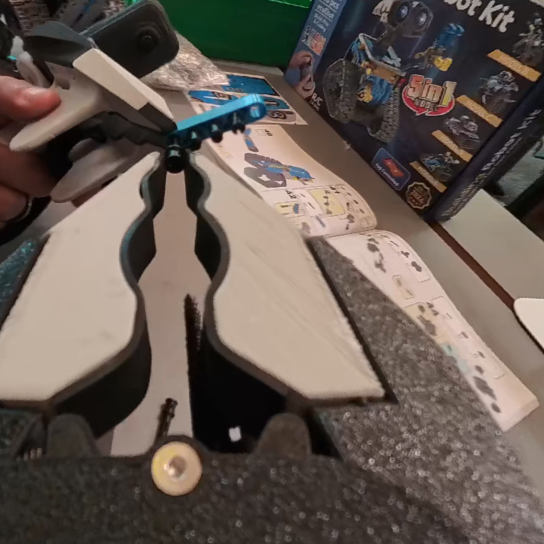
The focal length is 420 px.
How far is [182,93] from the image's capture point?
48.9 cm

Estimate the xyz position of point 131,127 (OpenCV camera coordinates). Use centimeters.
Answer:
(-6.9, -7.1, 18.8)

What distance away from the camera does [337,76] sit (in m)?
0.564

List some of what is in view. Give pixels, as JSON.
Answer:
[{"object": "small black pin", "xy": [173, 153]}]

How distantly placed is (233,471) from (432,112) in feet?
1.622

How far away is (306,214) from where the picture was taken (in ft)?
1.334

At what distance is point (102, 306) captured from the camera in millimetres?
76

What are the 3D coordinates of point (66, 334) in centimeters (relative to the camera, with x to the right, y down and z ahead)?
(-3.6, 1.1, 7.0)

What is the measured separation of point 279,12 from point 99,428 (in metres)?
0.649

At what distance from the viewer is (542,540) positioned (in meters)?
0.063

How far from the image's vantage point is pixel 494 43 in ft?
1.347

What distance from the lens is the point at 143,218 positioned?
96mm

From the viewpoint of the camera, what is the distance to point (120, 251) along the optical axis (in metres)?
0.086
